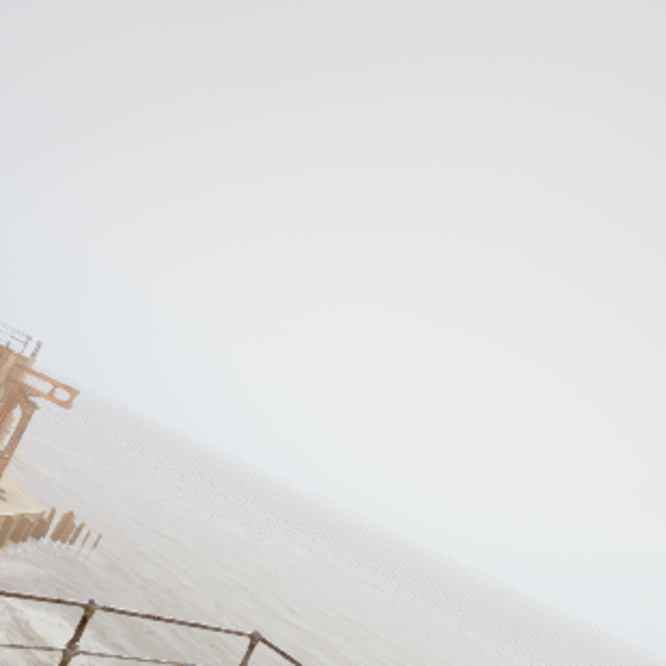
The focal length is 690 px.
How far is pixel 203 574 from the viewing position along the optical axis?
170 feet

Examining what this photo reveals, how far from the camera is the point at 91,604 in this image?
4843mm

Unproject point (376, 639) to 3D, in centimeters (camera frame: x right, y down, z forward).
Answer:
(348, 2707, 6000)

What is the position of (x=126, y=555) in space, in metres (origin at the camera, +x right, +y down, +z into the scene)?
(-14.48, 15.46, 45.70)

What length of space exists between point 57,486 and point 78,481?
8.79 m

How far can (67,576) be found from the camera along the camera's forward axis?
113ft

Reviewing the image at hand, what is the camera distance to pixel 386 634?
65.1 m

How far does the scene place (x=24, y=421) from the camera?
1325 inches

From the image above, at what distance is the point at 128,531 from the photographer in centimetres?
5453

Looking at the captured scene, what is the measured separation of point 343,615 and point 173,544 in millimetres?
17970

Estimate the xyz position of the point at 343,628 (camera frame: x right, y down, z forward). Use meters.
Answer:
(0.63, 25.21, 57.68)

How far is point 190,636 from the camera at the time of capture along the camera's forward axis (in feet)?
113

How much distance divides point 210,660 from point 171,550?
24.3m

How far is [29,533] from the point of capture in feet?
108

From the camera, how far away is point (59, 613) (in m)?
28.5
